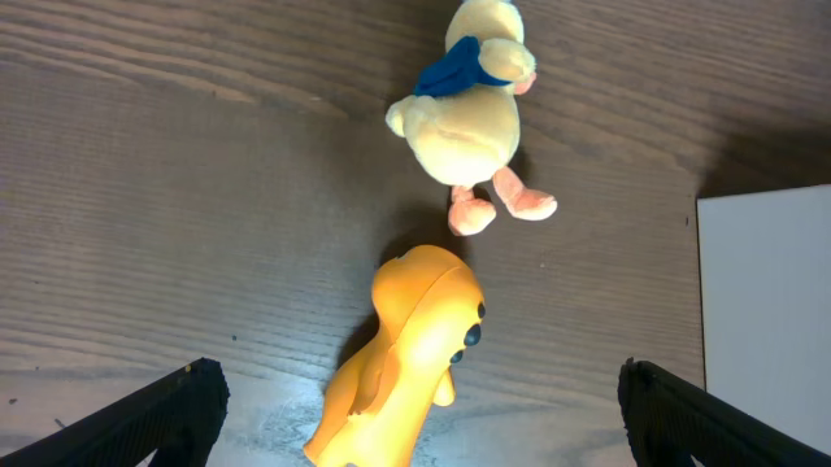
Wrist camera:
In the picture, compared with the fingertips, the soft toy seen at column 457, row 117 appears higher.
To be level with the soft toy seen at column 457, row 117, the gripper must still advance 16.5 cm.
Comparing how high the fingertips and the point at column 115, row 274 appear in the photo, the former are lower.
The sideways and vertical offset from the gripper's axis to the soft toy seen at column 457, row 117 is 2.2 cm to the right and 2.8 cm up.
